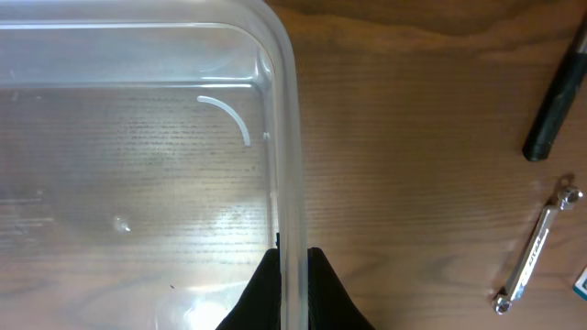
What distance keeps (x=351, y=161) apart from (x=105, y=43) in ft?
0.585

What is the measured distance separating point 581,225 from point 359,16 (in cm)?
31.1

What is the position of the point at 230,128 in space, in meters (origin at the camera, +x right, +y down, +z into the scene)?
(-0.040, -0.023, 0.198)

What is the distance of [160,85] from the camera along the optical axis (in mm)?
188

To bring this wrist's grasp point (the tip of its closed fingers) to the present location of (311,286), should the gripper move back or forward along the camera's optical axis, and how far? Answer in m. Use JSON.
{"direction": "back", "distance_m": 0.024}

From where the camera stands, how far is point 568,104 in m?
0.214

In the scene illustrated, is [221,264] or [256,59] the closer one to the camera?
[256,59]

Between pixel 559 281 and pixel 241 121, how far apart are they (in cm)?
39.3

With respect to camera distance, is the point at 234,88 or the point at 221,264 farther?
the point at 221,264

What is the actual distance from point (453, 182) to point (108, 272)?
0.290 m

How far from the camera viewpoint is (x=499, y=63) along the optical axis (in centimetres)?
20.3

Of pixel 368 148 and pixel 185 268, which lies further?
pixel 185 268

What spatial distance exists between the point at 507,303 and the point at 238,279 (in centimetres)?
29.4

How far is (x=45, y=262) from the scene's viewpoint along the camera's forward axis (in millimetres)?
225

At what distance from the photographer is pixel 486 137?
22.9 cm

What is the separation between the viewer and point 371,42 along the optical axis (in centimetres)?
18.5

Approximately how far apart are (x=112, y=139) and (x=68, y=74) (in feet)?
0.151

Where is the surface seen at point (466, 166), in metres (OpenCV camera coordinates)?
(0.142, 0.002, 0.239)

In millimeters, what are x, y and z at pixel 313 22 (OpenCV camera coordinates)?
(13, -84, 175)

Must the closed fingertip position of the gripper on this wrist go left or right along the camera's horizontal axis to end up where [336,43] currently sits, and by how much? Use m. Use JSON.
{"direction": "right", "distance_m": 0.028}

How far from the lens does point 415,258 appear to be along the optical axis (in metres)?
0.280

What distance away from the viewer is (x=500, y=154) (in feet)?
0.783

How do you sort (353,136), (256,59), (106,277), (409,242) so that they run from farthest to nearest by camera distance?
(409,242) → (106,277) → (353,136) → (256,59)

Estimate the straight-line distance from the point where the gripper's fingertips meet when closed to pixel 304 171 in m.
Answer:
0.130

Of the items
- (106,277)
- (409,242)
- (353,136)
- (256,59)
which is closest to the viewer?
(256,59)

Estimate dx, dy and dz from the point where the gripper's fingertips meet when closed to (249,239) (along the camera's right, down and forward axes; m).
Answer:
(-0.033, 0.027, 0.147)

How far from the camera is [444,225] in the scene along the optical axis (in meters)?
0.266
